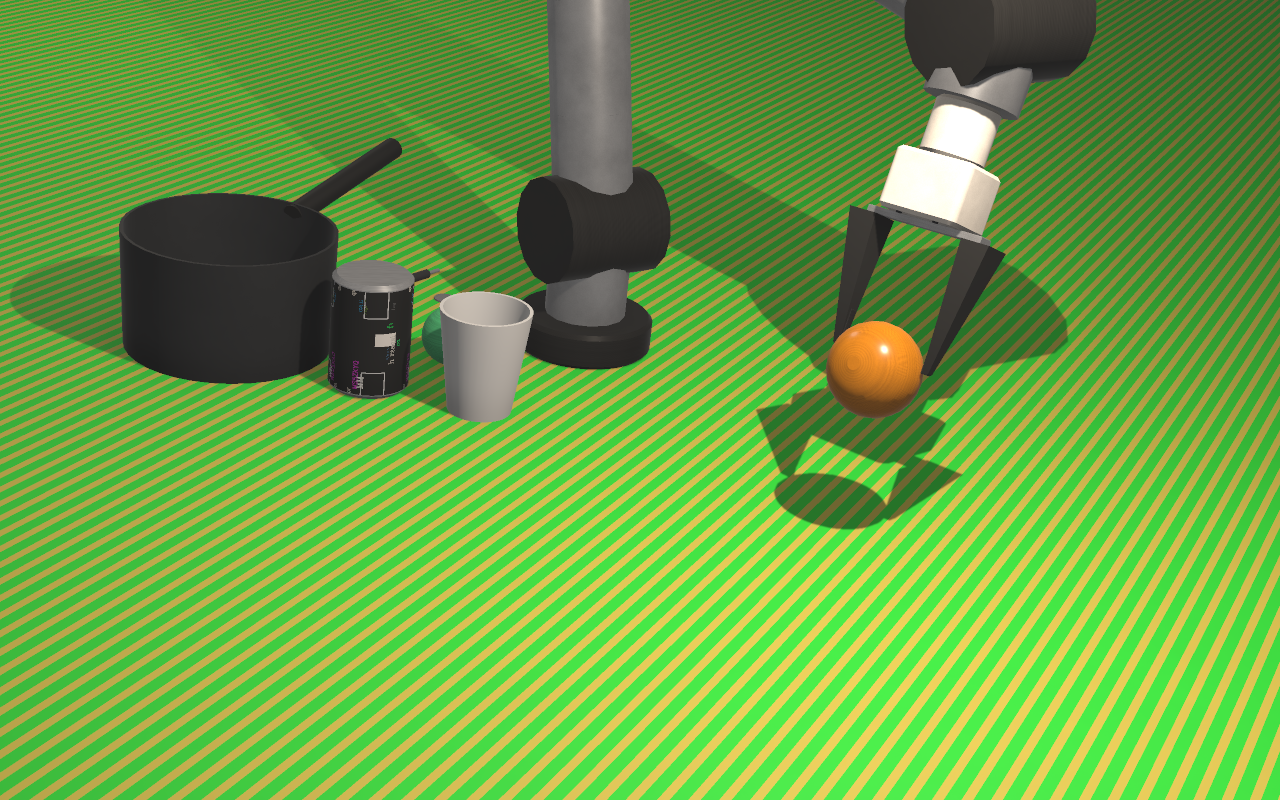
**Give me the width of the cup at x=483, y=352, please.
[1] 0.13 metres
[2] 0.07 metres**
[2] 0.07 metres

**How long is the cup at x=483, y=352, as best you can tell?
[1] 0.12 metres
[2] 0.04 metres
[3] 0.02 metres
[4] 0.07 metres**
[1] 0.12 metres

**need width of the can at x=370, y=329
[1] 0.13 metres
[2] 0.07 metres**
[2] 0.07 metres

